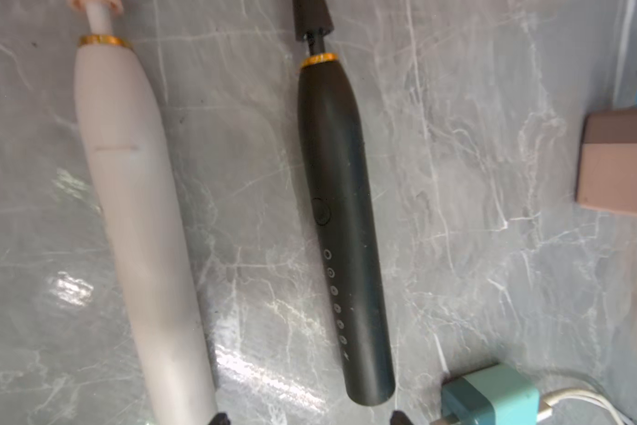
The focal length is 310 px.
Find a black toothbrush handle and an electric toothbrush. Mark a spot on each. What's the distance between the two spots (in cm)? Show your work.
Black toothbrush handle: at (332, 142), depth ≈ 10.9 cm
Electric toothbrush: at (117, 109), depth ≈ 9.1 cm
Gap in the image plane ≈ 6.4 cm
Depth gap = 10.9 - 9.1 = 1.8 cm
Distance = √(gap in the image plane² + depth gap²) = √(6.4² + 1.8²) = 6.6 cm
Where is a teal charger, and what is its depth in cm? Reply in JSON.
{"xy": [488, 401], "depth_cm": 16.6}
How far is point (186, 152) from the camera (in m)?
0.117
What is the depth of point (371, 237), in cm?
12.4
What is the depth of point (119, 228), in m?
0.098
